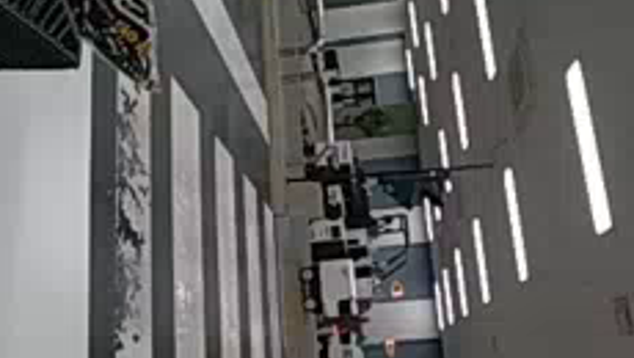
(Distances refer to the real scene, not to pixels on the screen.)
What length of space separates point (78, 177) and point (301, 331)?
22.510 feet

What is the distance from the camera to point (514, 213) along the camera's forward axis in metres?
6.529

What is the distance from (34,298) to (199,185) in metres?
3.419

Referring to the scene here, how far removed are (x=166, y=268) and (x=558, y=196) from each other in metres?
3.517

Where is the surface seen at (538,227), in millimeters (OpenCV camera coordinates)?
(2131, 471, 5781)

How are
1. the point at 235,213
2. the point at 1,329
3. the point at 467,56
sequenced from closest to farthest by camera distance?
the point at 1,329 < the point at 235,213 < the point at 467,56

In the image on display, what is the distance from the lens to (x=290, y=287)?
716.1 centimetres

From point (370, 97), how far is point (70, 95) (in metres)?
13.245

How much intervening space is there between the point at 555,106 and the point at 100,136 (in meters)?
3.888

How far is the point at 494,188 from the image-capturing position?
7.547 metres

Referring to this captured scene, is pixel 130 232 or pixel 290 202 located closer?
pixel 130 232

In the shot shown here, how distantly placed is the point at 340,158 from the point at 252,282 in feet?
15.902

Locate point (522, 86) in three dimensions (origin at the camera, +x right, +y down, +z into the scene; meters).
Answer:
(2.021, -0.903, 6.024)

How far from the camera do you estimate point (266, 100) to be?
7176 mm

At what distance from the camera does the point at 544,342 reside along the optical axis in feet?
19.114

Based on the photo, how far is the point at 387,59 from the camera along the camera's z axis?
1367.4 centimetres

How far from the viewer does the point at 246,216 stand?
5.371 m

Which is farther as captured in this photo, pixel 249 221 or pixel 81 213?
pixel 249 221

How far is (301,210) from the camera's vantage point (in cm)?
709.8

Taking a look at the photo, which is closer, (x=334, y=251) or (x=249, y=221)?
(x=249, y=221)

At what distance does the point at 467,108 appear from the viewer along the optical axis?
8658mm

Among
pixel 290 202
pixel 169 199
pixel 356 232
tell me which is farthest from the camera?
pixel 356 232

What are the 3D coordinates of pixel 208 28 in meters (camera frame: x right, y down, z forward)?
(-0.837, -1.144, 4.660)
